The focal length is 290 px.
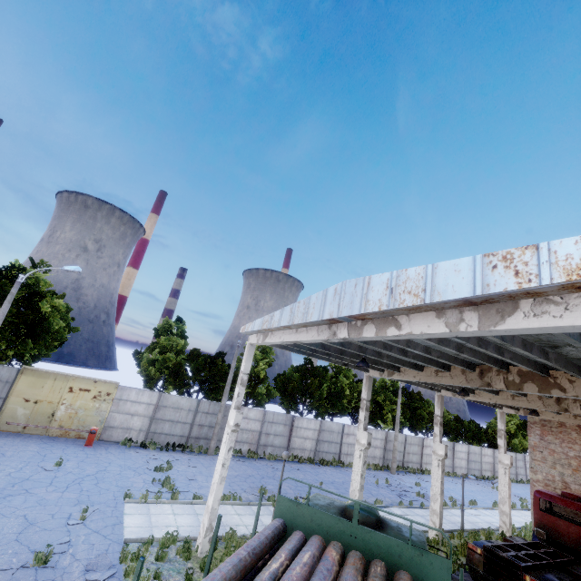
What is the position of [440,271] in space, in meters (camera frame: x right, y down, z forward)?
(2.52, -0.31, 4.87)

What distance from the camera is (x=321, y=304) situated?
7.80 metres

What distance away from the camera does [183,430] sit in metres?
22.7

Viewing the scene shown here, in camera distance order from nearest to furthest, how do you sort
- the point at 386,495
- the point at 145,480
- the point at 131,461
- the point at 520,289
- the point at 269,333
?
the point at 520,289 < the point at 269,333 < the point at 145,480 < the point at 131,461 < the point at 386,495

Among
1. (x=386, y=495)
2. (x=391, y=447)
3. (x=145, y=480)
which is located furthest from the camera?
(x=391, y=447)

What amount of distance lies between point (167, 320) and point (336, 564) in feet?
118

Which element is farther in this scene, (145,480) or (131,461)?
(131,461)

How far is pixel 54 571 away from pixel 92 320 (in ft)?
269

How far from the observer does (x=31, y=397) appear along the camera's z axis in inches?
742

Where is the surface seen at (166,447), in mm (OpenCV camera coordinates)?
(-9238, 11674, 21656)

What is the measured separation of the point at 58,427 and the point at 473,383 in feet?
79.9

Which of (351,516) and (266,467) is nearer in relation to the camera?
(351,516)

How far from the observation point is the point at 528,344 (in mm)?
6766

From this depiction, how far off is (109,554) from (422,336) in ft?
39.3

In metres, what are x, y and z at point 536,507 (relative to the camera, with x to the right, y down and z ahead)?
(13.16, 11.61, 15.52)

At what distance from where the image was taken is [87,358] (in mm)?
72312

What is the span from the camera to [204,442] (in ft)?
76.3

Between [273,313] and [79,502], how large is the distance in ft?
37.5

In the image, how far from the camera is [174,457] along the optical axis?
20.1m

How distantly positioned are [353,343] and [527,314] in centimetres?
756

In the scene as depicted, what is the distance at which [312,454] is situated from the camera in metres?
27.6

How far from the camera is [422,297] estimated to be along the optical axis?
5023mm

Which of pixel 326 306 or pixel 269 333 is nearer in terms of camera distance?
pixel 326 306
